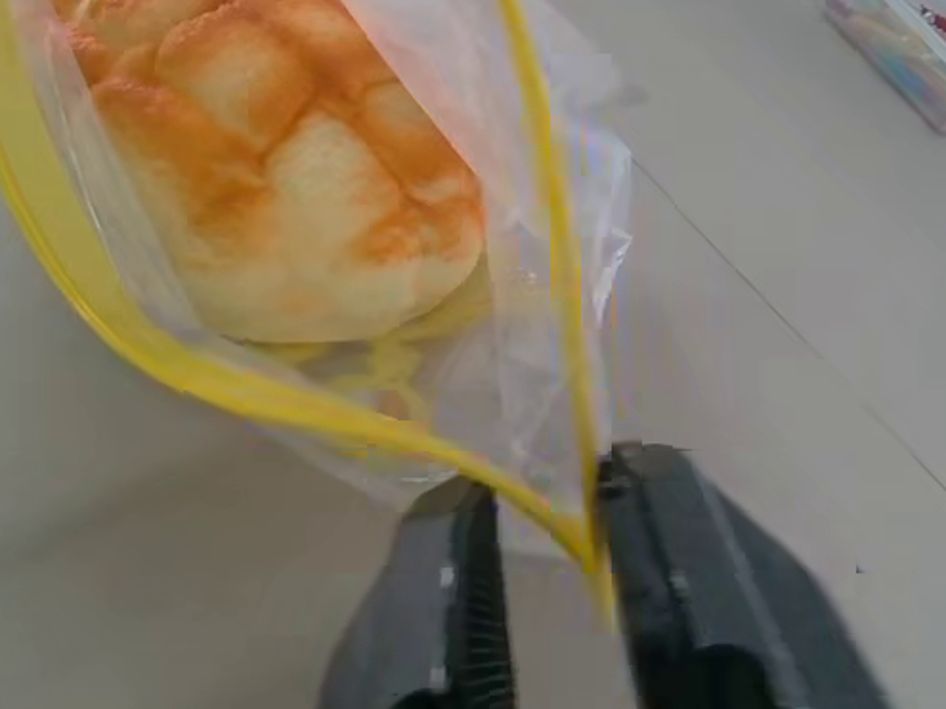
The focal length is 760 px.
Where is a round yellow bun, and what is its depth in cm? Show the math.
Location: (312, 205)
Edge pixels: (138, 188), (386, 65)
Size in the image = √((386 - 138)² + (188 - 65)²) = 277 px
Physical size ≈ 5.0 cm
Distance = focal length × physical size / size in the image = 760 × 5.0 / 277 = 13.7 cm
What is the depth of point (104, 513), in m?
0.14
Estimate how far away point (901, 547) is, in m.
0.20
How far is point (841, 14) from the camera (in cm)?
35.9
